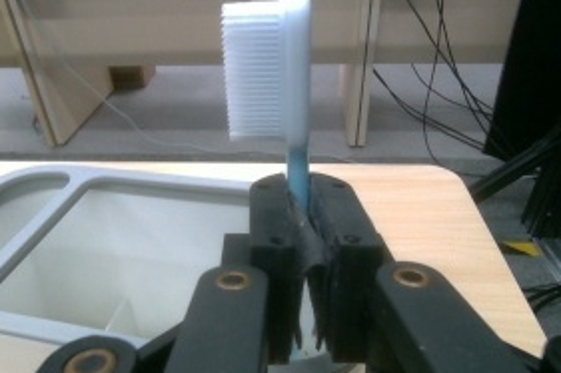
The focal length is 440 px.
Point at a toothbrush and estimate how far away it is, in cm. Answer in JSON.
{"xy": [264, 24], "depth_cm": 9.0}
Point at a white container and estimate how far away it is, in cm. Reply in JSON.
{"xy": [68, 256], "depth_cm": 17.0}
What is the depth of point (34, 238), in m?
0.15
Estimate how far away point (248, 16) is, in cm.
9.0
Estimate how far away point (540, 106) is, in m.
1.12
